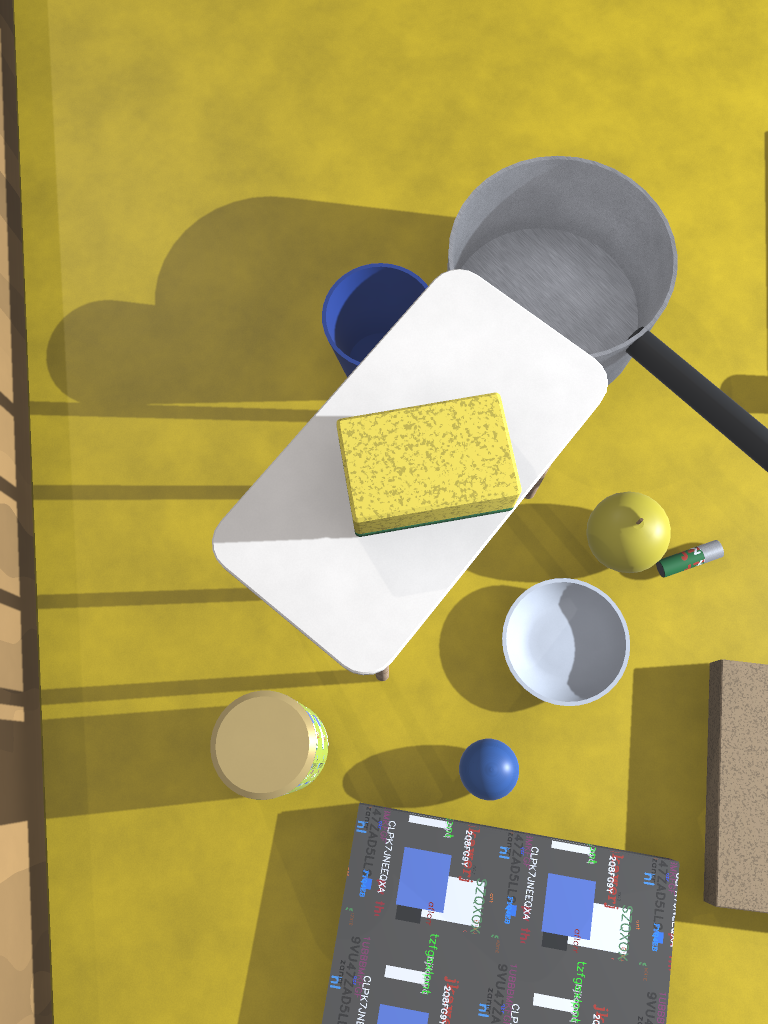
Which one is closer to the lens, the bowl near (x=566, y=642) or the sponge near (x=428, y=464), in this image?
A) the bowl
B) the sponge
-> B)
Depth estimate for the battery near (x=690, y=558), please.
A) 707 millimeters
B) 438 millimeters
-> A)
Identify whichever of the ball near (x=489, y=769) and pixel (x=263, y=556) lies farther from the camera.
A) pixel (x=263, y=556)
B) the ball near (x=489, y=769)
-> B)
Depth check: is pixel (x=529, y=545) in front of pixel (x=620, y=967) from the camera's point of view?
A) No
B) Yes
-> A)
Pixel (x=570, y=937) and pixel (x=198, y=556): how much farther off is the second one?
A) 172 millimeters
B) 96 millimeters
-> B)
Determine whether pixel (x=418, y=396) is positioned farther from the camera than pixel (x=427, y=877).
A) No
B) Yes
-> A)
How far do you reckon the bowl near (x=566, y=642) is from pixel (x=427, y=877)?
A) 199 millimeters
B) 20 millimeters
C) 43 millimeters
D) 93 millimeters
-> A)
